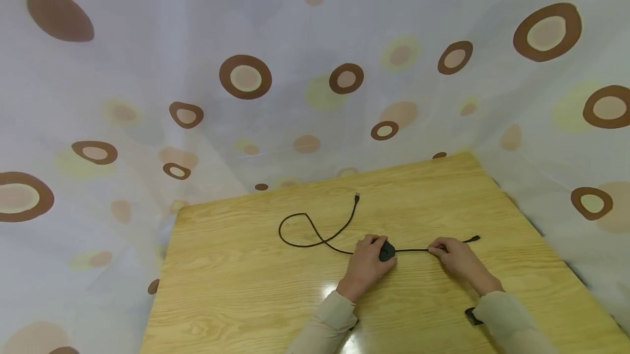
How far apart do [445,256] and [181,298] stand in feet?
2.159

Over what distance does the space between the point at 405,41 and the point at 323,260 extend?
571 mm

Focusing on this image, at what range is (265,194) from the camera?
2.667 feet

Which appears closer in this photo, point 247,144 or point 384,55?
point 384,55

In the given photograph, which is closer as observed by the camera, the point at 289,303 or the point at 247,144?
the point at 289,303

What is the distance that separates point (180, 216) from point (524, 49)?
100.8cm

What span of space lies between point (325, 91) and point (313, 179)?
34.1 cm

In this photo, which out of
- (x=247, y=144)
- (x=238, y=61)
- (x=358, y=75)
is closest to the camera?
(x=238, y=61)

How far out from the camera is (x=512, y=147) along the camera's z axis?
0.595m

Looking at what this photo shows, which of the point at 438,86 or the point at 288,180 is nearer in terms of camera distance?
the point at 438,86

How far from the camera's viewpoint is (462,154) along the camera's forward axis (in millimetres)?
763

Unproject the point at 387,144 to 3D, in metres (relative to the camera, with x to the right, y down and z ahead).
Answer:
(0.227, -0.109, 0.710)

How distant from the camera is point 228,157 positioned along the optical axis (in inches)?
26.24

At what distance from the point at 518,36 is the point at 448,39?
12.6 centimetres

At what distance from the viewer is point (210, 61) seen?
45.6 cm

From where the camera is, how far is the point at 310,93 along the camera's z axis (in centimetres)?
53.5

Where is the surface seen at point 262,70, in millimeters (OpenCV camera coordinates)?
(-92, -236, 483)

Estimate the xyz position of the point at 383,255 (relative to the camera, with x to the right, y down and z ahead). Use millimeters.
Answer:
(174, 203, 572)

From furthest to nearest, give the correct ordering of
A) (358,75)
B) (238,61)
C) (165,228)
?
1. (165,228)
2. (358,75)
3. (238,61)

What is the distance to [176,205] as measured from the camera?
811 millimetres

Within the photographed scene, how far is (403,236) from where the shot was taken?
62.8cm

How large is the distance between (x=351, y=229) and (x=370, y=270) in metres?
0.177

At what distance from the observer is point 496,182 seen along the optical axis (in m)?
0.681
